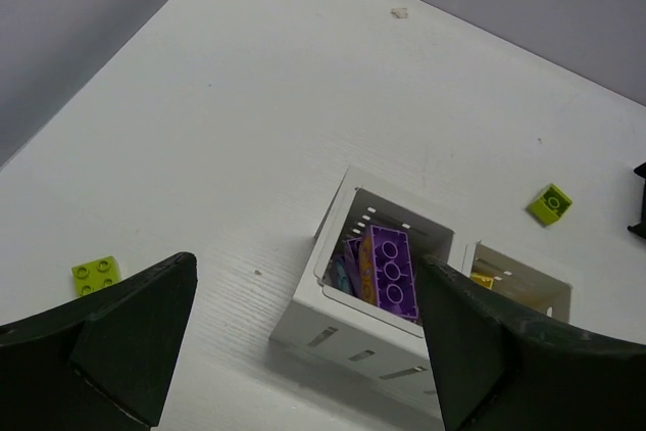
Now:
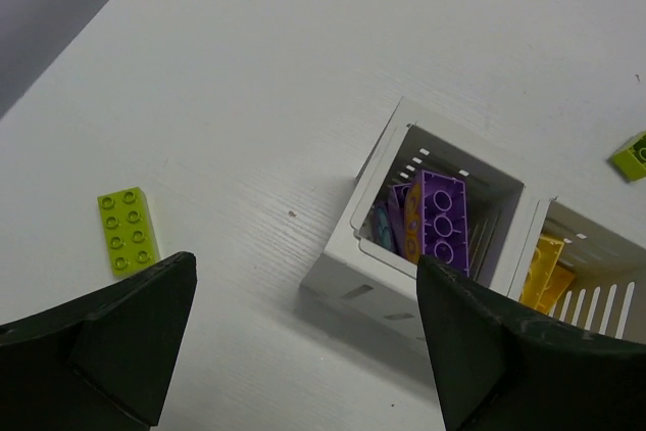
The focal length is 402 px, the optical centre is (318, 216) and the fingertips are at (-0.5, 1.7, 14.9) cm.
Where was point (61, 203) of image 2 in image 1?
[34, 276]
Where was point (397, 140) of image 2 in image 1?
[348, 201]
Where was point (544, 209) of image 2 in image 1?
[472, 251]
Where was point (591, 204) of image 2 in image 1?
[508, 245]
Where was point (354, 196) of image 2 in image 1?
[315, 249]
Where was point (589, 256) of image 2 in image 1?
[515, 289]
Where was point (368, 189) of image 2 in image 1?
[327, 242]
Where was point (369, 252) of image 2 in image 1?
[332, 297]
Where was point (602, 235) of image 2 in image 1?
[523, 271]
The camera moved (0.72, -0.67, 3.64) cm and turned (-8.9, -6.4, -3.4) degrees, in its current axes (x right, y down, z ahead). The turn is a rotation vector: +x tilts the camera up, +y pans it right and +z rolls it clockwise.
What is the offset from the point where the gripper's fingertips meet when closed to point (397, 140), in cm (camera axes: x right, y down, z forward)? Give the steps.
Match in image 1: (348, 201)
Lens distortion: small
Without the rotation = (348, 201) rotated by (8.9, 6.4, 3.4) degrees = (398, 140)
Parallax in x = 398 − 397 = 1 px, too small to triangulate
Depth ≈ 22.4 cm
Right of the camera = (x − centre x) × depth / focal length = (397 − 318) × 22.4 / 402 = 4.4 cm
Down from the camera = (y − centre y) × depth / focal length = (140 − 216) × 22.4 / 402 = -4.2 cm
From the fingertips = (right, down, depth) − fingertips = (4.4, -4.2, 22.4) − (-0.5, 1.7, 14.9) = (4.9, -5.9, 7.5) cm
Between the fingers? no
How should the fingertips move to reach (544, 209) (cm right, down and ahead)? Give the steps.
Match in image 1: (472, 251)
Lens distortion: small, but the point shifts too little to triangulate reliably
Depth ≈ 22.3 cm
Right of the camera = (x − centre x) × depth / focal length = (544 − 318) × 22.3 / 402 = 12.5 cm
Down from the camera = (y − centre y) × depth / focal length = (209 − 216) × 22.3 / 402 = -0.4 cm
From the fingertips = (right, down, depth) − fingertips = (12.5, -0.4, 22.3) − (-0.5, 1.7, 14.9) = (13.0, -2.1, 7.4) cm
Between the fingers? no
